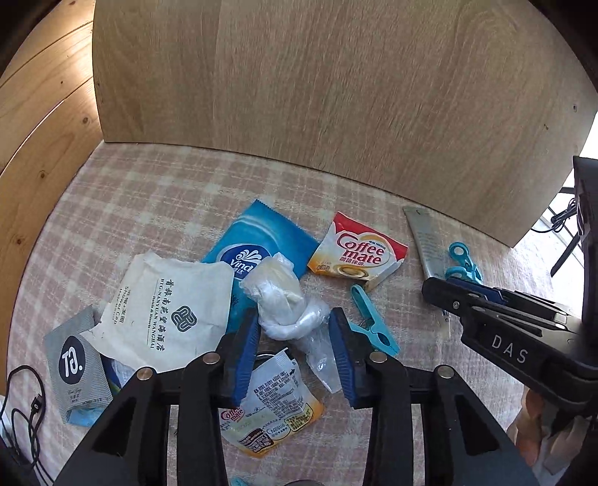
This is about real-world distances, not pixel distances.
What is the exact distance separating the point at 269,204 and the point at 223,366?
0.13 meters

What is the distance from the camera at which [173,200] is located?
167mm

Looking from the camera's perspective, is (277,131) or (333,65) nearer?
(333,65)

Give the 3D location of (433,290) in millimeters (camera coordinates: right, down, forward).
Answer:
(100, 26, 143)

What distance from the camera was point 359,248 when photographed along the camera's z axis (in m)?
0.16

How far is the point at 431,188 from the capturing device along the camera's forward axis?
0.598 ft

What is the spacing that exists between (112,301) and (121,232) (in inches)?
2.48

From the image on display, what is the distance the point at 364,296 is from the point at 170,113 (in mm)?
231

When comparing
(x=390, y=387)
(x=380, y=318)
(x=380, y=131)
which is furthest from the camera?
(x=380, y=131)

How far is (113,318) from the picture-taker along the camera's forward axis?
0.348 feet

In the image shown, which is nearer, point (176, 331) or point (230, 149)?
point (176, 331)

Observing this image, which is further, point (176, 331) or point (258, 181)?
point (258, 181)

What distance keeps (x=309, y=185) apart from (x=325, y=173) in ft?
0.08

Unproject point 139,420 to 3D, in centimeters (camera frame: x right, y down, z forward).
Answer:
(-4.5, 4.9, 4.2)

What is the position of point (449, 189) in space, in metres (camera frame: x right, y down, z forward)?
(0.146, -0.061, 0.177)

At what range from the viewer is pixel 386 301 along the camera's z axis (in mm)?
153

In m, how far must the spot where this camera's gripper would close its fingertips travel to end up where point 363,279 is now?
0.05

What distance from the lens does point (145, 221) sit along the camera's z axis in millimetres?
156

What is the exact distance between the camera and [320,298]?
14.9cm

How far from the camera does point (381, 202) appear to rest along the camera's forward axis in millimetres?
193

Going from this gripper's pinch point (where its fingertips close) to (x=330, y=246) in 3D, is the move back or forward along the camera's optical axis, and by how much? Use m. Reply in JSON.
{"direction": "forward", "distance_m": 0.029}

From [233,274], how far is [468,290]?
0.491 feet

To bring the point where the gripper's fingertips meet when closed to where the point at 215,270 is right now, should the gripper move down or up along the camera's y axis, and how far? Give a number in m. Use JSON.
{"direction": "up", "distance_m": 0.025}

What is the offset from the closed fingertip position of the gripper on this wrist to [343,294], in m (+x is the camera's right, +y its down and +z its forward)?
(0.033, -0.007, 0.021)

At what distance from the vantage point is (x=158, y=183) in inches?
6.82

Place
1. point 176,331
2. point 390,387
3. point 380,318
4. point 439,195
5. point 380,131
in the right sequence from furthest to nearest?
point 439,195, point 380,131, point 380,318, point 176,331, point 390,387

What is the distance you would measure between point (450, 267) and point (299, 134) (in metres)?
0.17
